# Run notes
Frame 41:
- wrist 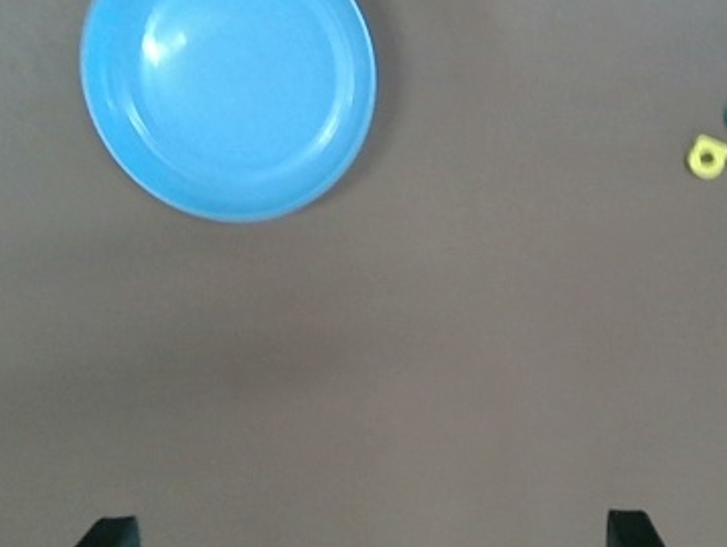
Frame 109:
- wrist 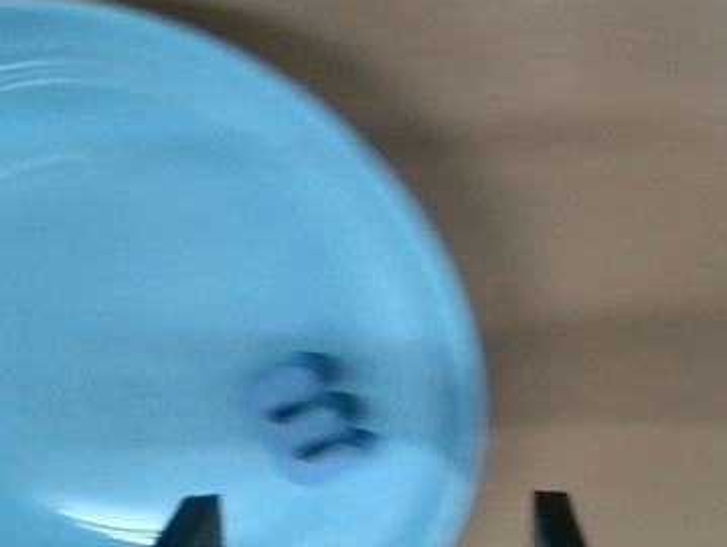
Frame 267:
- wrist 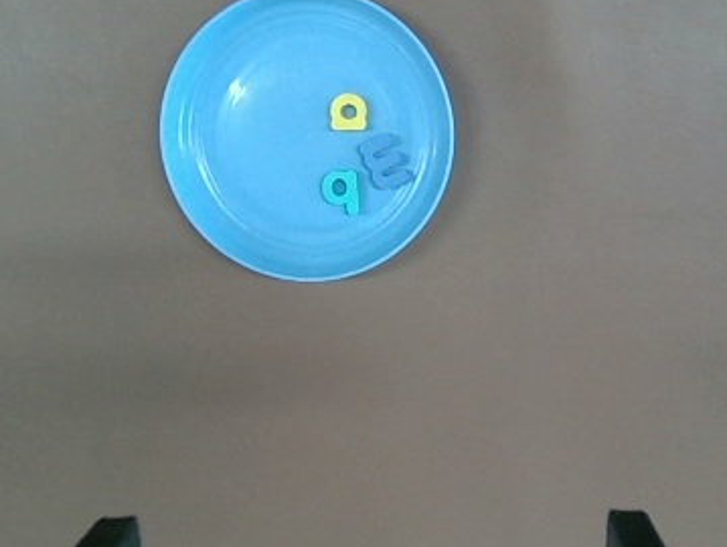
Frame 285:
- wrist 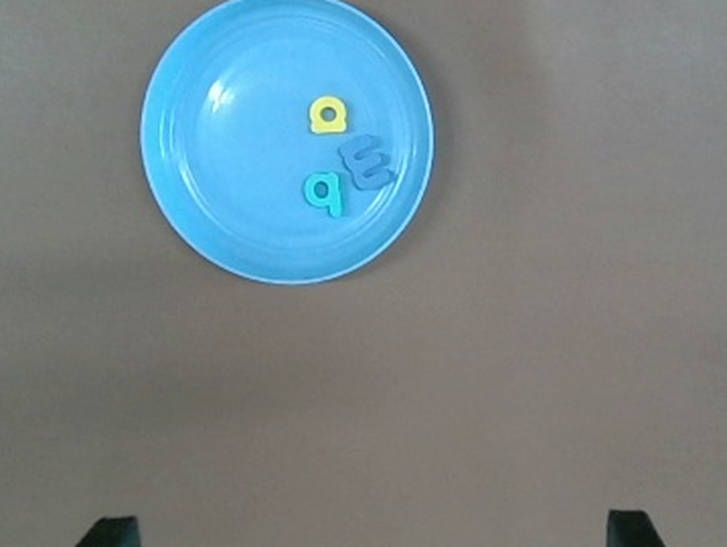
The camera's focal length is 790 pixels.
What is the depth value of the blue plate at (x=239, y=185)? 55.8 centimeters or so.
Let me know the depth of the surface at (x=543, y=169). Around 54.5 centimeters.
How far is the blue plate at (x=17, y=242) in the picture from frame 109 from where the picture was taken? Approximately 20.7 centimeters.
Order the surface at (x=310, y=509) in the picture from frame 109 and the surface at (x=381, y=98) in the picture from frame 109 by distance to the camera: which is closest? The surface at (x=381, y=98) in the picture from frame 109, it seems.
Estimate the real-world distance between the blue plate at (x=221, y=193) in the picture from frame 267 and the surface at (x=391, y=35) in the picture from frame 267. About 16.0 centimeters.
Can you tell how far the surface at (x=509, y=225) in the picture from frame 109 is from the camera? Roughly 19.8 centimeters.
